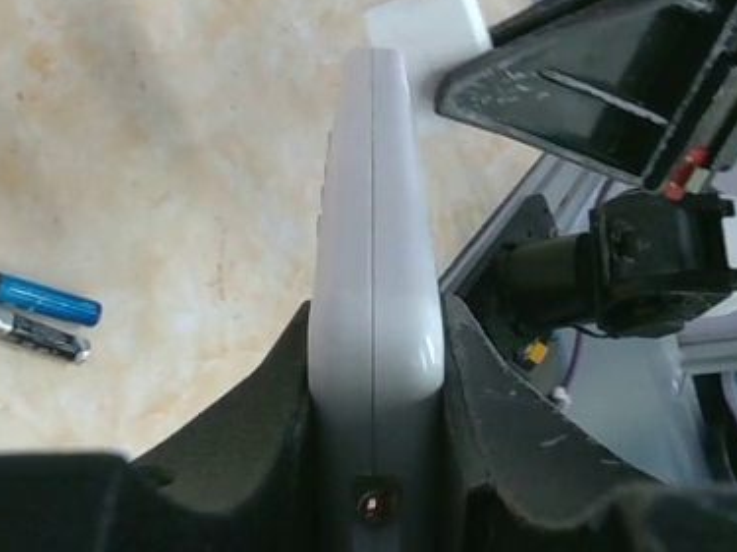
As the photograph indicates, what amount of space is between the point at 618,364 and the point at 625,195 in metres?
0.273

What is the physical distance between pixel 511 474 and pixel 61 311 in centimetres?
26.3

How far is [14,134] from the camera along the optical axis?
1.028ft

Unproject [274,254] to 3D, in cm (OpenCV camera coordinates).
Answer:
(-4.6, -1.1, 42.0)

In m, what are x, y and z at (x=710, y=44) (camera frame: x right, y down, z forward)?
(0.109, -0.074, 0.264)

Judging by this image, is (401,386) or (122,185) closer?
(401,386)

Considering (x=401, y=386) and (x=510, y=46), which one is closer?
(x=401, y=386)

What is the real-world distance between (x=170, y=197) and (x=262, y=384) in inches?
11.02

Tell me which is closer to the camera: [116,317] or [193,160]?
[116,317]

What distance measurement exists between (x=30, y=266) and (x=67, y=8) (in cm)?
10.8

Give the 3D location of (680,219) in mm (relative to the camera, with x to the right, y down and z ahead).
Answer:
(189, -35, 508)

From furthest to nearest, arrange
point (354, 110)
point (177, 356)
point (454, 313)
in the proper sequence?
point (177, 356)
point (354, 110)
point (454, 313)

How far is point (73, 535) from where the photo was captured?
0.036m

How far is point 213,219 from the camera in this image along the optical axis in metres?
0.389

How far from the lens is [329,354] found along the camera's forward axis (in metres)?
0.102

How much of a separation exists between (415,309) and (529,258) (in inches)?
18.91

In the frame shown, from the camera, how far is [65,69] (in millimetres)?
335

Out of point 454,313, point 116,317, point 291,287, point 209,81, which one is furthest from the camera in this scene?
point 291,287

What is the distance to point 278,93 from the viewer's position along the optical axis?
0.438m

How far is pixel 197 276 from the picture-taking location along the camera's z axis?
37.7cm

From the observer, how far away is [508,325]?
581mm

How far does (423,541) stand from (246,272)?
0.301 m

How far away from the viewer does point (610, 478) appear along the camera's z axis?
0.247ft
